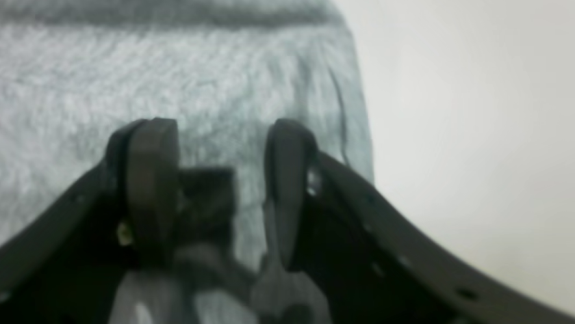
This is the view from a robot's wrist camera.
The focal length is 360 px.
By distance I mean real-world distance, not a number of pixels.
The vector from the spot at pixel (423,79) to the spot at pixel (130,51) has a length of 9.9 cm.
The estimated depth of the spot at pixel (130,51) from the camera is 10.6 cm.
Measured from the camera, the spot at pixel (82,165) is 10.3 cm away.
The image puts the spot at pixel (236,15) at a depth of 11.0 cm.
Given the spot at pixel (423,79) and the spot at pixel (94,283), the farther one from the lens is the spot at pixel (423,79).
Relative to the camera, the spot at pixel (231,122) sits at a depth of 10.7 cm.
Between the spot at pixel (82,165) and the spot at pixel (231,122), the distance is 4.8 cm.
